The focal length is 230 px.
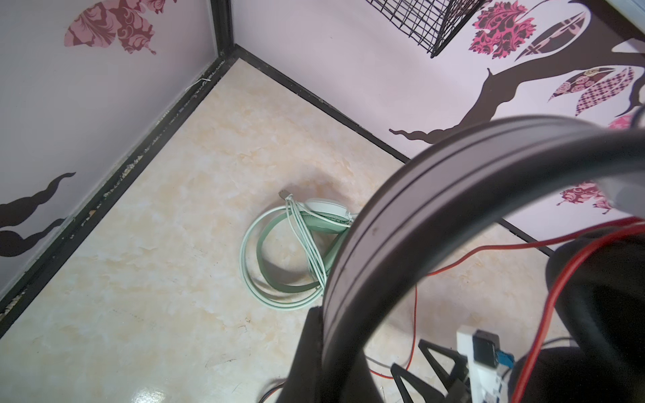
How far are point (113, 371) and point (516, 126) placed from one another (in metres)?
0.521

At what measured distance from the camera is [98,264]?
1.171 feet

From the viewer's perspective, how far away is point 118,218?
15.02 inches

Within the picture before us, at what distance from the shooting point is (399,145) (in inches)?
24.42

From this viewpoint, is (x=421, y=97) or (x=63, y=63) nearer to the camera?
(x=63, y=63)

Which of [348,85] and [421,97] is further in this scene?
[348,85]

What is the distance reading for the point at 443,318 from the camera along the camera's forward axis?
0.519 m

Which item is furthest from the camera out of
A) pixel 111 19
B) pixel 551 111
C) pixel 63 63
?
pixel 551 111

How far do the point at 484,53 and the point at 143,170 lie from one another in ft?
2.096

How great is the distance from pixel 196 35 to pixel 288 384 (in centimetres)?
60.5

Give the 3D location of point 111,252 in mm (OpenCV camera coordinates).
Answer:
(-349, 93, 366)

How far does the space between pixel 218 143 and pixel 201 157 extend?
0.145 ft

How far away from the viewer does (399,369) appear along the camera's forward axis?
13.67 inches

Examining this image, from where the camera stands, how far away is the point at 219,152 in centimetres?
46.5

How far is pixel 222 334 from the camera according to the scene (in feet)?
1.253

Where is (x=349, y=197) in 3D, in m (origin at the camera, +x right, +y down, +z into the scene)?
(0.056, 0.013, 0.530)

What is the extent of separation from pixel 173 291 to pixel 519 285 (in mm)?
824

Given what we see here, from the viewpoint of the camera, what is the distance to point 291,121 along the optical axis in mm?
539

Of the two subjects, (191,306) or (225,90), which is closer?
(191,306)

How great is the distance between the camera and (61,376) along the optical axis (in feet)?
1.025

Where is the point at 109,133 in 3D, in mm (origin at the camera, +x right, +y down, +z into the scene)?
(-383, -96, 397)

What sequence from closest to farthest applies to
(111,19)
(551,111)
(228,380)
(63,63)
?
(63,63) → (111,19) → (228,380) → (551,111)

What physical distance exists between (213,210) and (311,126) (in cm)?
28.3
